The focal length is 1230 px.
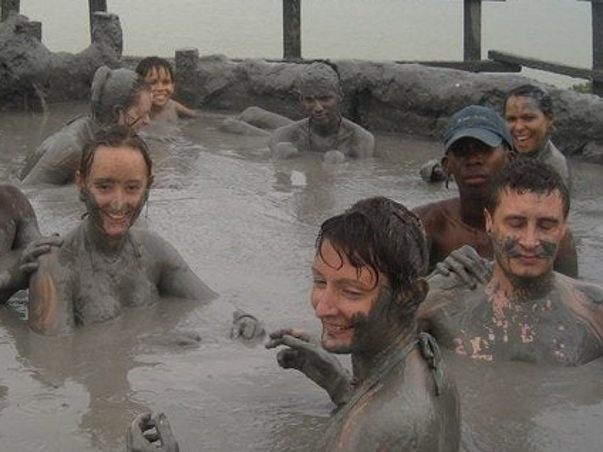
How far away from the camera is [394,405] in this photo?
3242 millimetres

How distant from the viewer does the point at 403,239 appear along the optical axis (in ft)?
10.8

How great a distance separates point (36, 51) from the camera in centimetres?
1100

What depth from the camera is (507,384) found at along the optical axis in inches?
187

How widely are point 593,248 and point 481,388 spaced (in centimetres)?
242

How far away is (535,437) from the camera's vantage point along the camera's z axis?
432 cm

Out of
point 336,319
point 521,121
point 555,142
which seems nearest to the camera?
point 336,319

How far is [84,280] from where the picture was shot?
532 centimetres

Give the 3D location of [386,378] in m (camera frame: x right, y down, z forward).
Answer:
(0.23, 0.41, 3.32)

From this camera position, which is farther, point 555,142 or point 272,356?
point 555,142

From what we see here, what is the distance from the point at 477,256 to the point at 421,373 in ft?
6.31

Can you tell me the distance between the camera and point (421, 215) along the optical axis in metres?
6.01

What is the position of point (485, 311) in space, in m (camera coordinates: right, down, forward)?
(0.73, 0.34, 5.00)

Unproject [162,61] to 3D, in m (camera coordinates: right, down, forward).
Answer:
(-1.08, -1.28, 9.63)

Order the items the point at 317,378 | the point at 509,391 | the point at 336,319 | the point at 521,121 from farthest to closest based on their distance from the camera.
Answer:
the point at 521,121, the point at 509,391, the point at 317,378, the point at 336,319

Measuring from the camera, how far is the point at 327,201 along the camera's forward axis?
797cm

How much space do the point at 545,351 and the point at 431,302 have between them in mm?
500

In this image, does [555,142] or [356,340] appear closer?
[356,340]

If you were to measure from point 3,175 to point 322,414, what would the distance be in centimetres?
477

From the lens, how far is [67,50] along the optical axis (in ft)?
38.8

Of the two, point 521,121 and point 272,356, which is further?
point 521,121

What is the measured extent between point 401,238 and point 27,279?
8.57 feet

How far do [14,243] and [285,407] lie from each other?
7.75ft
